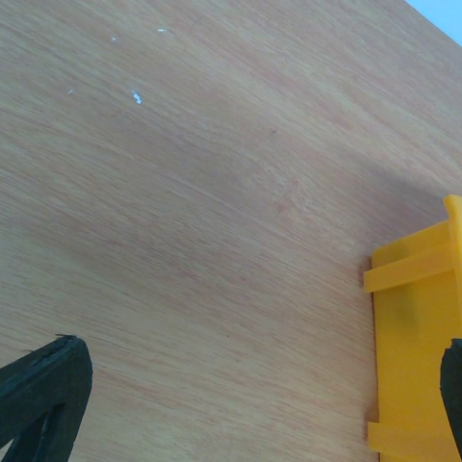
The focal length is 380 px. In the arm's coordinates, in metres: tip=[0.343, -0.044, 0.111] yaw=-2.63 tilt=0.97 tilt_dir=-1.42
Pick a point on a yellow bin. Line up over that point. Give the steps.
Yellow bin: at (422, 278)
Spot straight below the gripper: (167, 377)
Error right in the image ≈ 0.122 m
Error up in the image ≈ 0.054 m
Image right, in the arm's axes = (cos(yaw), sin(yaw)) = (cos(-2.63), sin(-2.63)) = (-0.872, -0.490)
Image up, in the arm's axes = (-sin(yaw), cos(yaw)) = (0.490, -0.872)
Move = error right × image right + error up × image up = 0.122 × (-0.872, -0.490) + 0.054 × (0.490, -0.872) = (-0.080, -0.107) m
New position = tip + move = (0.343, -0.044) + (-0.080, -0.107) = (0.263, -0.151) m
Length of the move = √((-0.080)² + (-0.107)²) = 0.134 m
Already lined up (within 0.02 m)? 0.134 ≥ 0.02, so no
